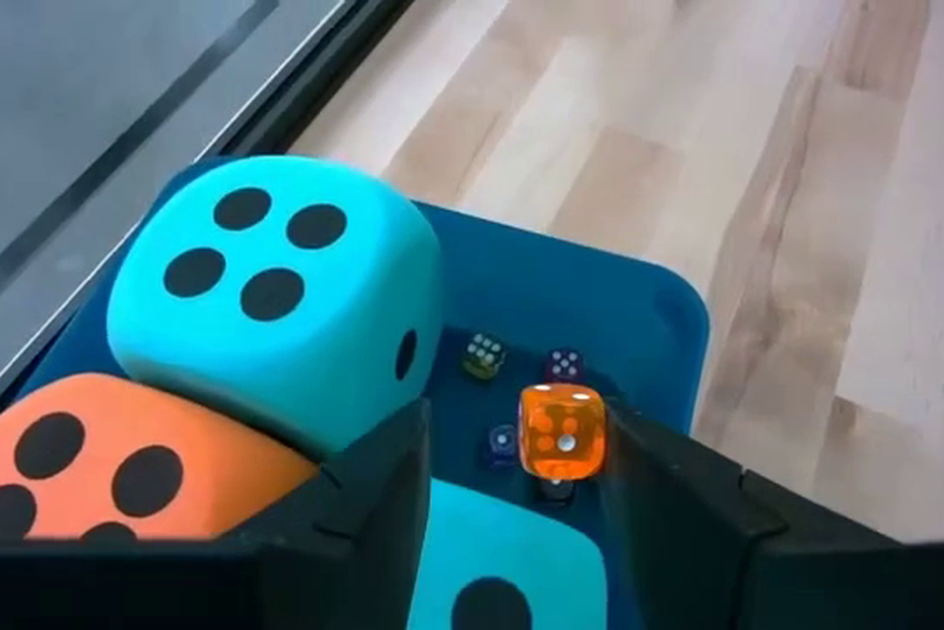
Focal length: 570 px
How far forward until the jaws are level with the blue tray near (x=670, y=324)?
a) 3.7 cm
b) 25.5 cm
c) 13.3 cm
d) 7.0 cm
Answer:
d) 7.0 cm
